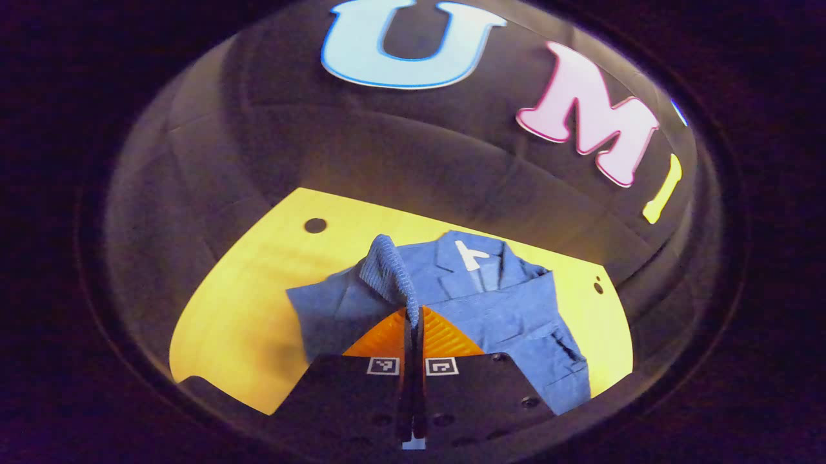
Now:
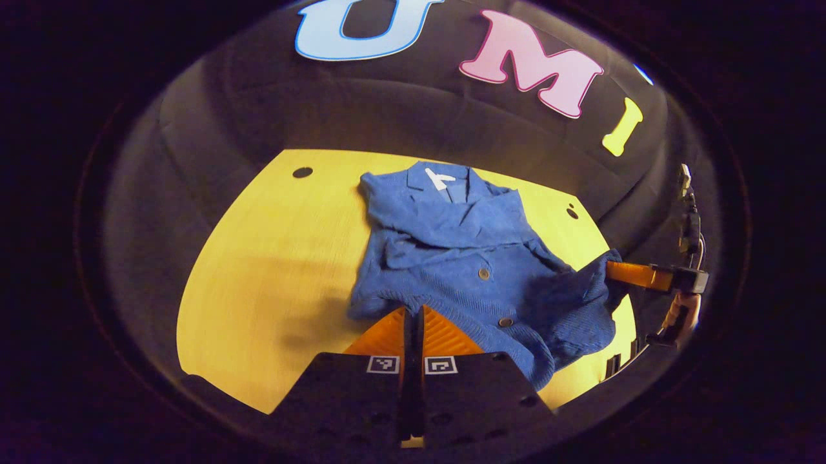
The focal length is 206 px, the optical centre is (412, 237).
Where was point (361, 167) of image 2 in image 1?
[383, 228]
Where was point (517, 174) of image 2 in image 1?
[550, 246]
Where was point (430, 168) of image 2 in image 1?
[462, 240]
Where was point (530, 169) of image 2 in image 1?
[565, 240]
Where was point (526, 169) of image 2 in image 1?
[562, 240]
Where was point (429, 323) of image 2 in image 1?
on the gripper
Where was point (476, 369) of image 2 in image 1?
on the gripper
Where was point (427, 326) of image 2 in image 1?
on the gripper
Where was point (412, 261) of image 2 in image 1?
hidden
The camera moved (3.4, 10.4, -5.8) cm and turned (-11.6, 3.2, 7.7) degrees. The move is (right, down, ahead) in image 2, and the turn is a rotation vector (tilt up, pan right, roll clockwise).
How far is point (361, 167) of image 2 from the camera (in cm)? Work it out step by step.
Same point in image 1: (383, 228)
Lens distortion: too large to triangulate
Depth by eye ~ 50.5 cm
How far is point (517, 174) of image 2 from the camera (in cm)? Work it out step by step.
Same point in image 1: (550, 246)
Lens distortion: too large to triangulate
Depth by eye ~ 59.7 cm
